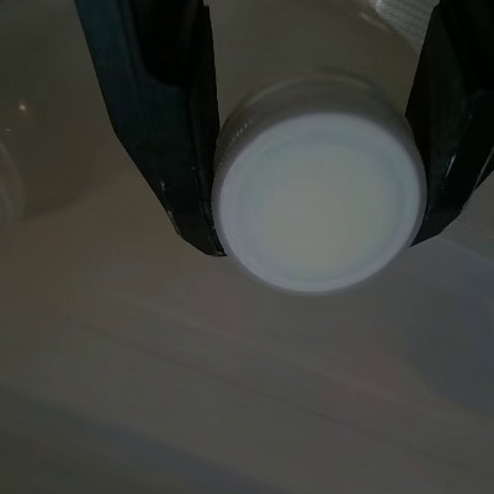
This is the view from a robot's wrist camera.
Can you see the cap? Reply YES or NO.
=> YES
